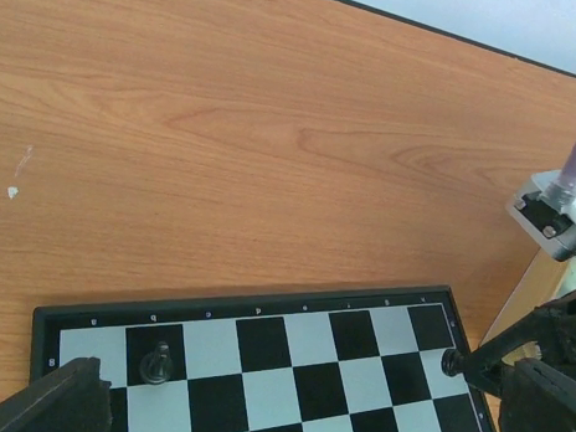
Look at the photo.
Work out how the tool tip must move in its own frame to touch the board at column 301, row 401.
Left by 0.2 cm, down by 14.8 cm and forward by 14.1 cm

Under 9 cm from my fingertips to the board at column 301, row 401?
No

